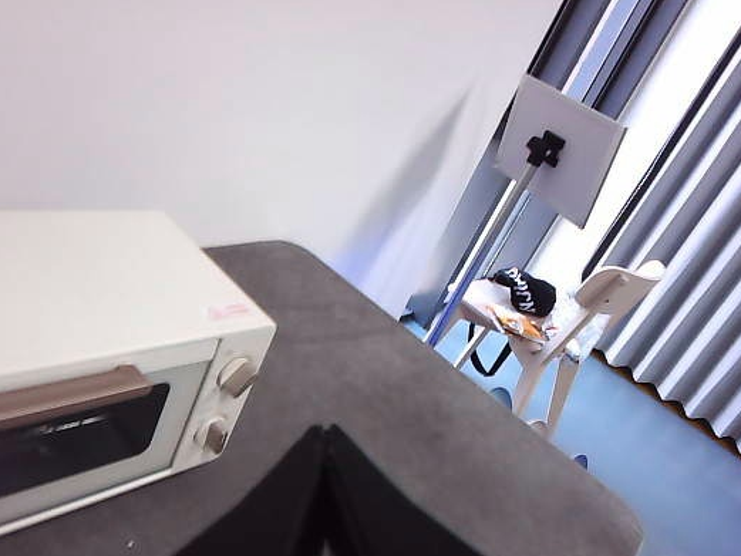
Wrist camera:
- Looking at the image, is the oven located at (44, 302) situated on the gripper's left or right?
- left
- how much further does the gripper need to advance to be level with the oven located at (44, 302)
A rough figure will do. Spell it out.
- fourteen inches
